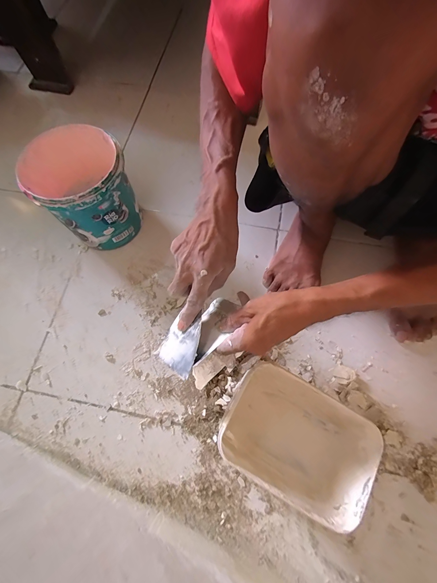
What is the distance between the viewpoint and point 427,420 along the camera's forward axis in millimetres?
412

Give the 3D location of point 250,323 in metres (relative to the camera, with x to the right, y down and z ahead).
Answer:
(0.037, 0.037, 0.296)

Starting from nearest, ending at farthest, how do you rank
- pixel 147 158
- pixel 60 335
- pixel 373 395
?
pixel 373 395
pixel 60 335
pixel 147 158

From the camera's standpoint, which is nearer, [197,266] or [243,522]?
[197,266]

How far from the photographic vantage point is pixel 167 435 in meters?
0.417

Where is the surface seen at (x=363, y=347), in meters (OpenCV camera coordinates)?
(0.260, 0.100, 0.458)

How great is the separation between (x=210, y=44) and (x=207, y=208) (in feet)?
0.628

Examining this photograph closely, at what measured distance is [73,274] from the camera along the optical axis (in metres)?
0.518

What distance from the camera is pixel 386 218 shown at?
0.352 m

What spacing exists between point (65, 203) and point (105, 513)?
43.6cm

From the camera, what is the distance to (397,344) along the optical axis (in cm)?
45.8

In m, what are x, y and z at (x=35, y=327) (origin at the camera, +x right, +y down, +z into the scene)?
(-0.345, 0.068, 0.483)

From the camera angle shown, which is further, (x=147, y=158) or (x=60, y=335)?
(x=147, y=158)

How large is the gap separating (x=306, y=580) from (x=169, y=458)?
0.808ft

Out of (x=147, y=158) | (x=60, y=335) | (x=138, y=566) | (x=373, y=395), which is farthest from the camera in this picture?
(x=147, y=158)

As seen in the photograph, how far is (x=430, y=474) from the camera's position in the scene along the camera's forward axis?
1.266ft

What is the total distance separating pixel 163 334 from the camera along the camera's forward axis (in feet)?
1.553

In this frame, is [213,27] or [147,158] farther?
[147,158]

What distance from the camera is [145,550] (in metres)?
0.295

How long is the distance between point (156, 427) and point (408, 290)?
406 millimetres

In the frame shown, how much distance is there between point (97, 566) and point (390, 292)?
40.1cm

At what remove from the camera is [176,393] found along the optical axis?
17.22 inches

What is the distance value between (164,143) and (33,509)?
2.347 feet
